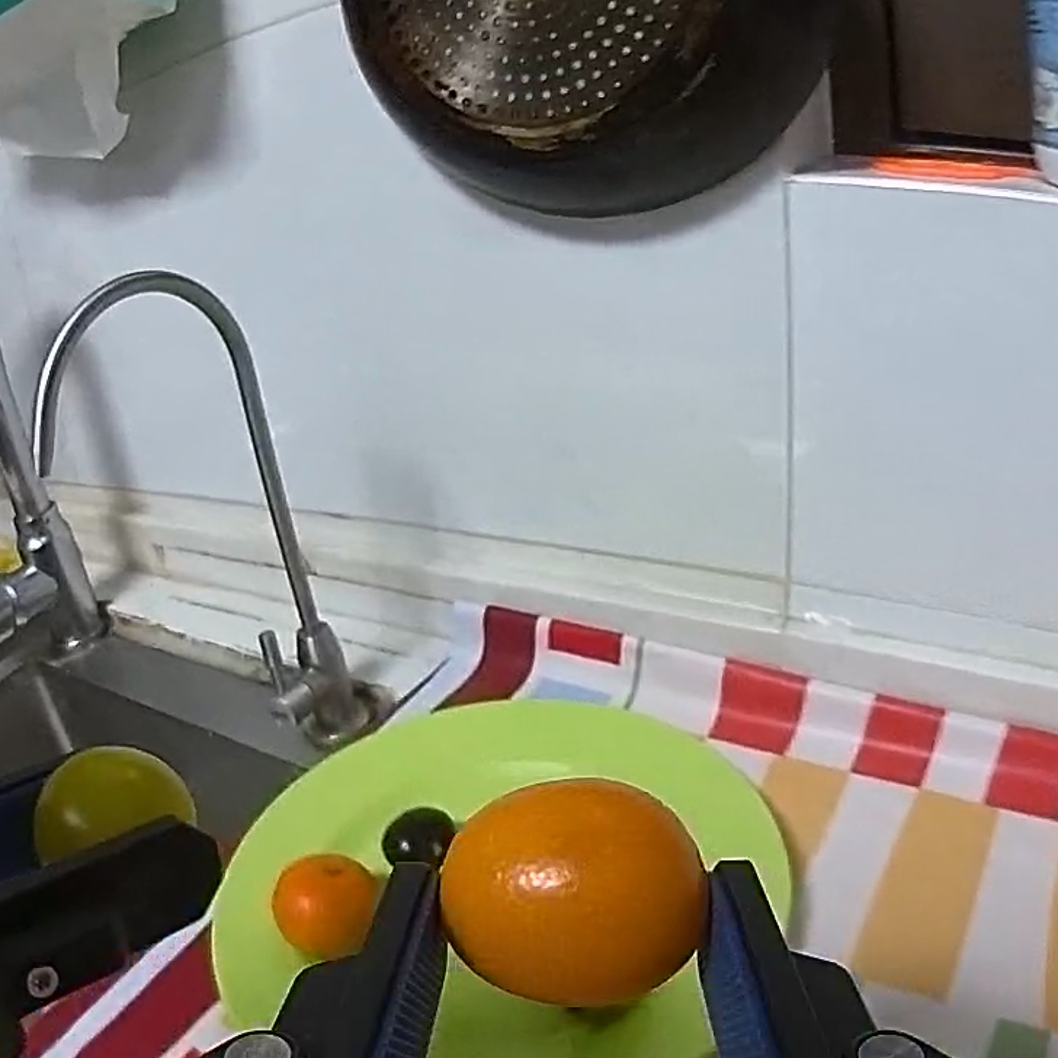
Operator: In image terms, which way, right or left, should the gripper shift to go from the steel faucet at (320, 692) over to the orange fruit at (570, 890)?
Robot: right
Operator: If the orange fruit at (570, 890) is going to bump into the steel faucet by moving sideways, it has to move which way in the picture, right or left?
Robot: left
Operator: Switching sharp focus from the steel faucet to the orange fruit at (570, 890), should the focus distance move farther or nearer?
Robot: nearer
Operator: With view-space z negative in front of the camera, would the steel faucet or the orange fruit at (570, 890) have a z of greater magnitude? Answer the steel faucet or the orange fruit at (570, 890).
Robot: the steel faucet
